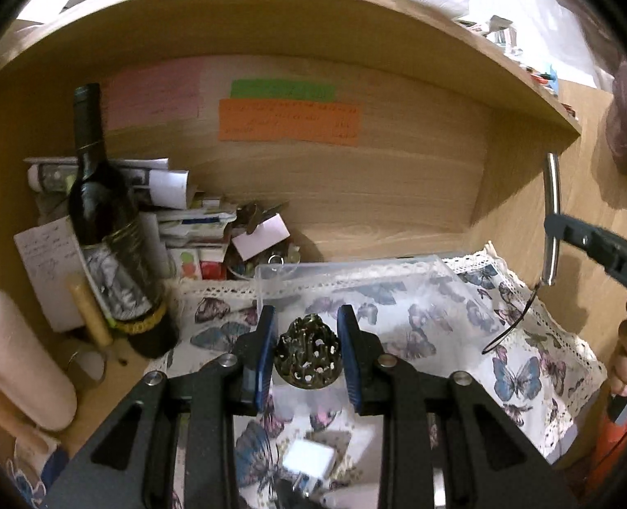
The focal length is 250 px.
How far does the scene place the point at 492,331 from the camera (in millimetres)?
303

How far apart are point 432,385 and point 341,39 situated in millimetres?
276

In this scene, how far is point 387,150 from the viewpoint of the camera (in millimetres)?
374

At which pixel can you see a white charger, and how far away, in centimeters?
(311, 460), 14.3 centimeters

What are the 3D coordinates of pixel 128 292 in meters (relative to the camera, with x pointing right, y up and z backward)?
(-0.171, -0.037, -0.184)

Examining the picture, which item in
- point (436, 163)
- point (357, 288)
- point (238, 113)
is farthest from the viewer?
point (436, 163)

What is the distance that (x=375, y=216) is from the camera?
1.429 ft

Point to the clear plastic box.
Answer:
(349, 272)

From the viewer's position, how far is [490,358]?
260 mm

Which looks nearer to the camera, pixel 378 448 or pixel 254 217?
pixel 378 448

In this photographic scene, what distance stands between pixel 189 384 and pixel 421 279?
0.411 meters

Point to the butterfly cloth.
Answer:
(513, 370)

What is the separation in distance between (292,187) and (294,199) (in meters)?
0.020

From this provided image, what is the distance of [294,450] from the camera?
0.501 feet

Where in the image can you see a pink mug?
(17, 362)

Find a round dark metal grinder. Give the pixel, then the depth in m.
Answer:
(307, 356), 0.103 m

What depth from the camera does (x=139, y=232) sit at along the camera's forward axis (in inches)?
7.48

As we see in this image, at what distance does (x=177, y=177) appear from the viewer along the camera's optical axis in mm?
211

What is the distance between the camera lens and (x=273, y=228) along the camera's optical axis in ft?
1.062

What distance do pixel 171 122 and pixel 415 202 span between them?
432mm

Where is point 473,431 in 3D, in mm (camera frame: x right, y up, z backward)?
(41, -46, -42)

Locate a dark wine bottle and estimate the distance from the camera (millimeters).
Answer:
(103, 230), 152 millimeters

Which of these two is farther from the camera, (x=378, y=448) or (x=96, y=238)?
(x=378, y=448)
